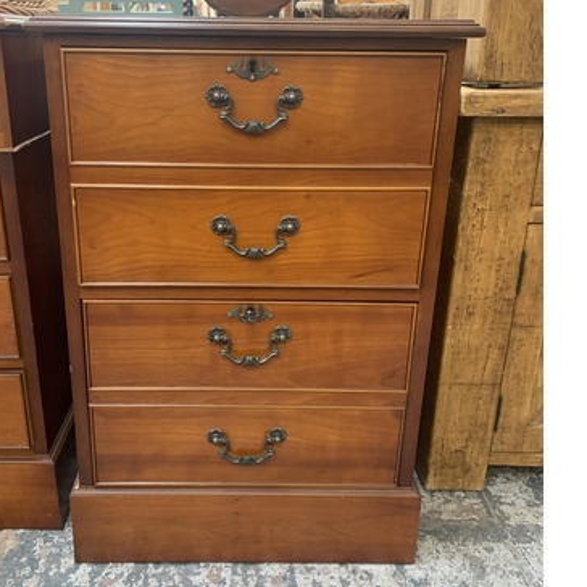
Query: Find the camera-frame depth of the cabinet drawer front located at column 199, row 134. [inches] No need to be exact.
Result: 35 inches
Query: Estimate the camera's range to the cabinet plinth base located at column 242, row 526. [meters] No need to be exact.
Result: 1.06 meters
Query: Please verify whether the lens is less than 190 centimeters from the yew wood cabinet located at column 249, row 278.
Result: yes
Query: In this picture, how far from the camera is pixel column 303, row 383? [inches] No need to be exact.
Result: 40 inches
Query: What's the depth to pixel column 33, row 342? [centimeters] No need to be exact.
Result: 103 centimeters
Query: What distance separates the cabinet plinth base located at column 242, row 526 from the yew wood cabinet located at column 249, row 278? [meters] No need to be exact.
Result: 0.39 meters
